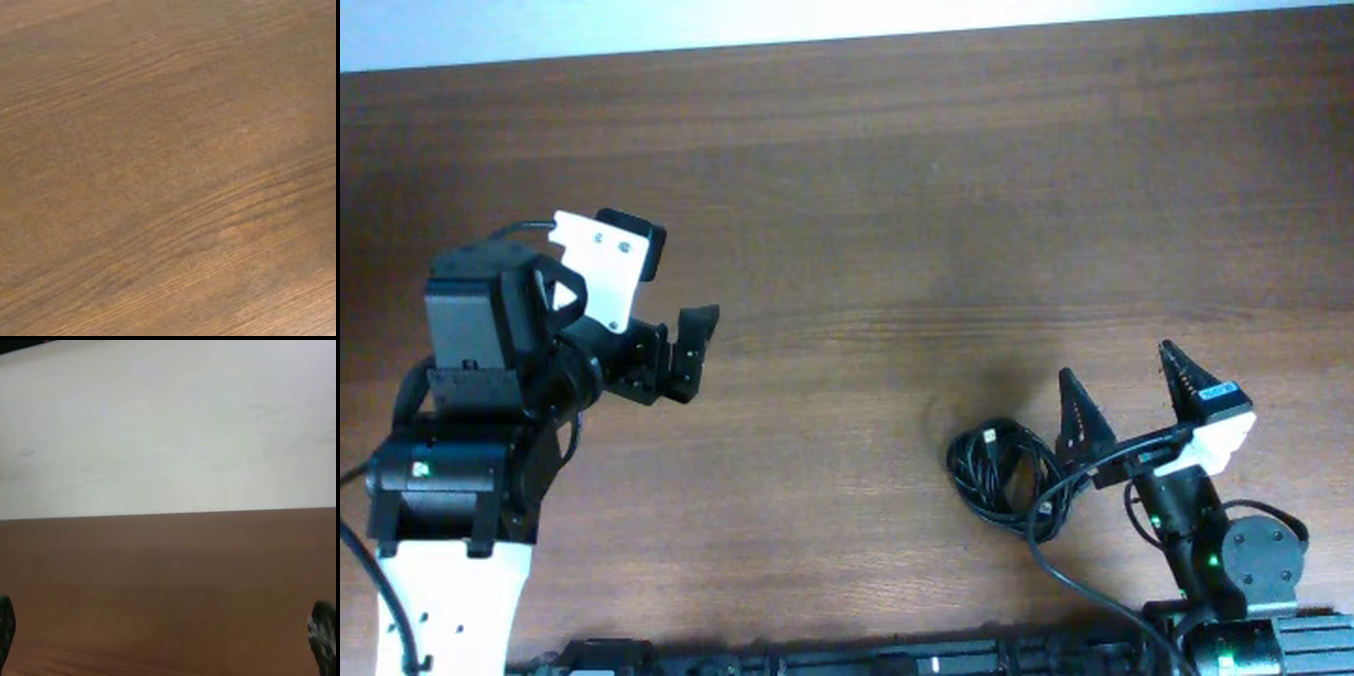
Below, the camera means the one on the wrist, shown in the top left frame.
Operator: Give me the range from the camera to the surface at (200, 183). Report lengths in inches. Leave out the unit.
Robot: 16.1
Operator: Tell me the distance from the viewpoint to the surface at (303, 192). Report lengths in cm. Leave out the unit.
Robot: 41.6
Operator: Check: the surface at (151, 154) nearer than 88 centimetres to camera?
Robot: Yes
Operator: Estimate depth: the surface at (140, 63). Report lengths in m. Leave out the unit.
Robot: 0.454
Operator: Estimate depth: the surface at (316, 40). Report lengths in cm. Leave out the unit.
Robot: 48.8
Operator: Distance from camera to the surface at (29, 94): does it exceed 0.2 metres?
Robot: Yes
